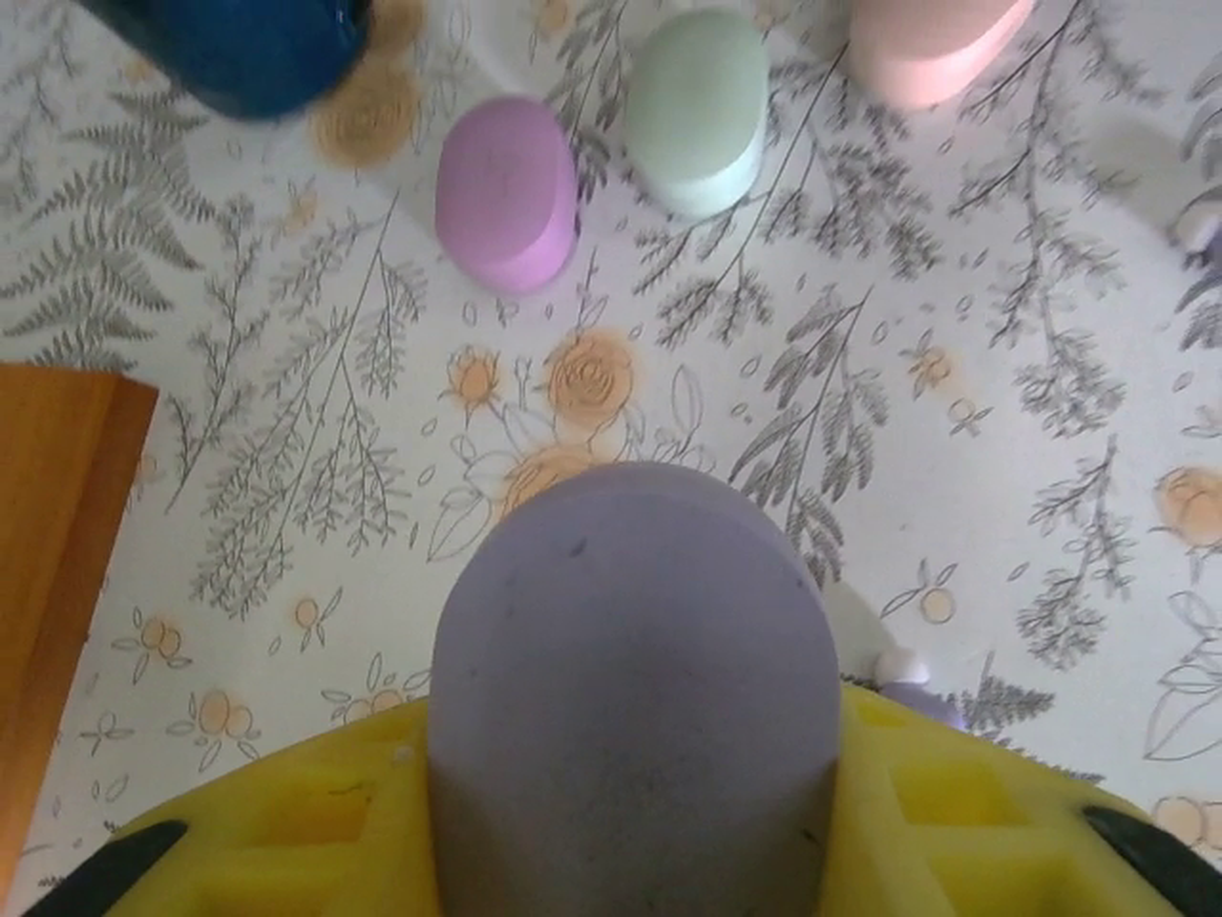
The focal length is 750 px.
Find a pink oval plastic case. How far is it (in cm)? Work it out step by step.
Position in the image: (506, 176)
Opposite edges: (505, 98), (505, 291)
Size in pixels = 291 - 98 = 193 px
True size ≈ 5.9 cm
Distance from the camera = focal length × true size / size in pixels = 750 × 5.9 / 193 = 22.9 cm
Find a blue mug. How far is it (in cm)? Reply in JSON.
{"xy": [256, 58], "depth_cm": 25.5}
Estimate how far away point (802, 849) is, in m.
0.07
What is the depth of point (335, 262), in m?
0.26
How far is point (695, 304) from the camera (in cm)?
22.5
